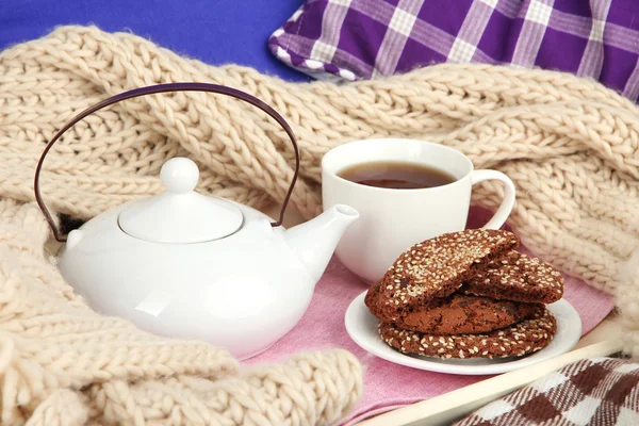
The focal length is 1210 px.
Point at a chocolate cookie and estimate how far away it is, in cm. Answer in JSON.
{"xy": [476, 343], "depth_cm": 69.7}
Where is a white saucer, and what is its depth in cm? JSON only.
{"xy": [463, 366], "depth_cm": 69.5}
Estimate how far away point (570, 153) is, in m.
0.86
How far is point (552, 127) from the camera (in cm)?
84.4
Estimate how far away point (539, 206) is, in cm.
85.1
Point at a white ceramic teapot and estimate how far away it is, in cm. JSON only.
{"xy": [197, 256], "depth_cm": 70.6}
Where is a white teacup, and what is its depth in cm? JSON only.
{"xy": [403, 205], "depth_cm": 77.9}
